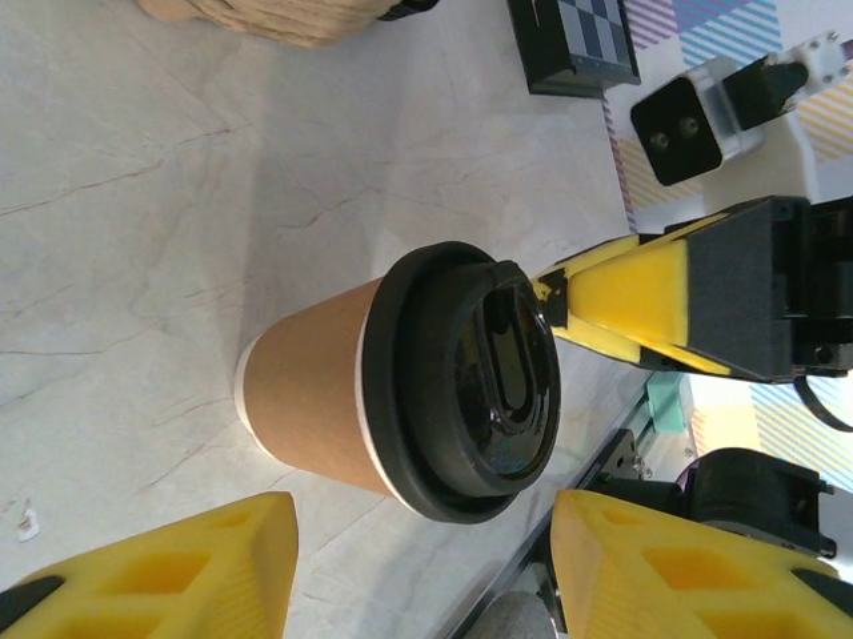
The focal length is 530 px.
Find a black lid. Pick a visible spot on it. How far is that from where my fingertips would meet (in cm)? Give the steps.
Where the fingertips would meet: pixel (423, 519), depth: about 9.3 cm
Black lid: pixel (460, 372), depth: about 13.9 cm
Forward = object depth - fingertip depth = 13.9 - 9.3 = 4.6 cm
Right of the fingertips: about 1.0 cm
Down from the fingertips: about -2.2 cm
Straight-line distance = sqrt(forward^2 + right^2 + down^2) = sqrt(4.6^2 + 1.0^2 + (-2.2)^2) = 5.2 cm
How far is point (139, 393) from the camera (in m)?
0.184
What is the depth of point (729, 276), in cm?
16.8
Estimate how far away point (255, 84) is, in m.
0.235
